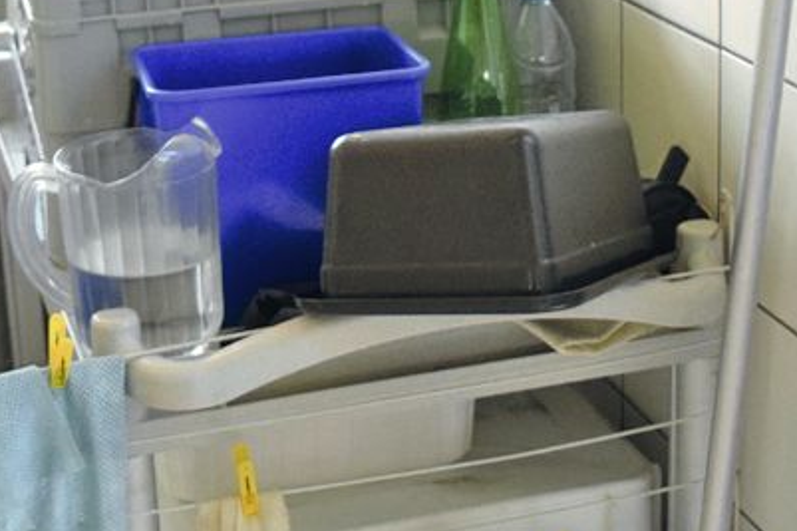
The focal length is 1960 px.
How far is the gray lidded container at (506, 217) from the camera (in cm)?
137.6
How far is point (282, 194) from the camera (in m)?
1.50
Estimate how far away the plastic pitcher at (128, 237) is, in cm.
141.5
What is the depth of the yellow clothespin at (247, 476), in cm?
140.3
